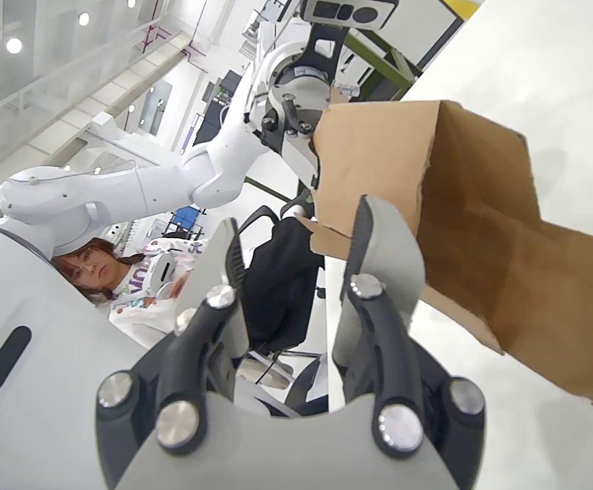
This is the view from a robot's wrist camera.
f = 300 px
Question: Distance between pixel x=581, y=424 and pixel x=510, y=98 please
Give it in inches. Number only.
Answer: 13.4

Question: Estimate how far from the lens pixel x=42, y=322 is. Give it in inches. Number only.
Answer: 13.5

Question: Could you check if pixel x=510, y=98 is closer to the camera than 6in? Yes or no?
Answer: no

Question: In this image, is pixel x=588, y=204 over 20in away from the camera? Yes or no?
Answer: no

Question: How far is pixel x=588, y=204 away from pixel x=38, y=273? Give it in inches. Number only.
Answer: 23.3

Question: Judging from the image, how far is pixel x=42, y=322 from pixel x=15, y=162? Give it in inches. Number only.
Answer: 232.9

Question: From the camera's point of view, is pixel x=581, y=424 more than 4in away? Yes or no?
Answer: yes

Question: Find how much deeper pixel x=264, y=368 is than pixel x=38, y=273 in this image. Give it in inches. Number only.
Answer: 25.4

